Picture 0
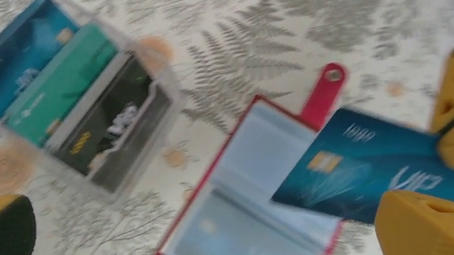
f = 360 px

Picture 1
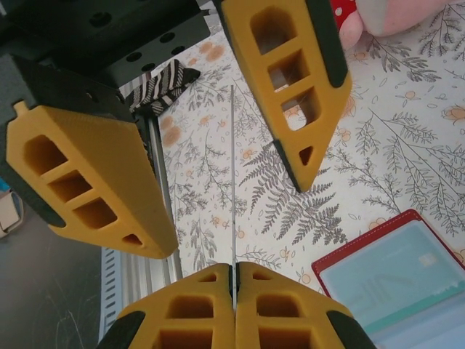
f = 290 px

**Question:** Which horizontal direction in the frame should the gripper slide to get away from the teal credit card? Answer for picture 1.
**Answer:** Left

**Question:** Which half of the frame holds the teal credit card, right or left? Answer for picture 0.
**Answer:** Right

